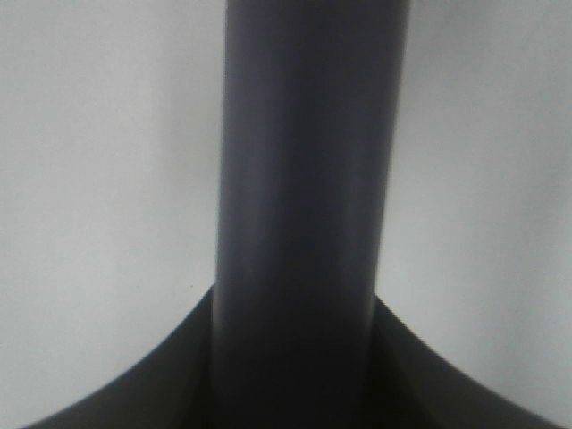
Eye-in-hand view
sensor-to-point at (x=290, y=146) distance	0.076 m.
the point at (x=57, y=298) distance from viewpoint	0.206 m.
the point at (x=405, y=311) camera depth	0.222 m.
